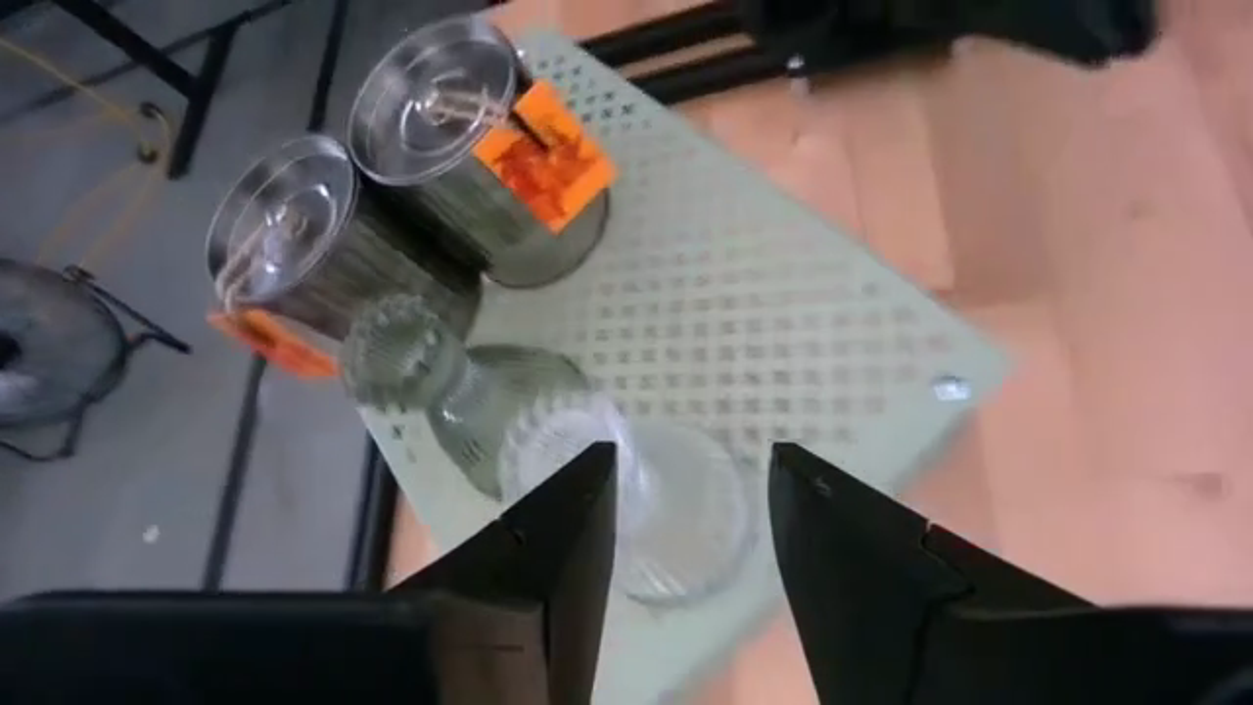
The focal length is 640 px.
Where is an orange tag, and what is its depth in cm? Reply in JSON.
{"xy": [555, 173], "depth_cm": 24.0}
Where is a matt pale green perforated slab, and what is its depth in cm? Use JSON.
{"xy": [750, 331], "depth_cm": 25.5}
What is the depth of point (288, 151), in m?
0.26
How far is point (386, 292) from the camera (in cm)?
25.9
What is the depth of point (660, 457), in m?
0.25
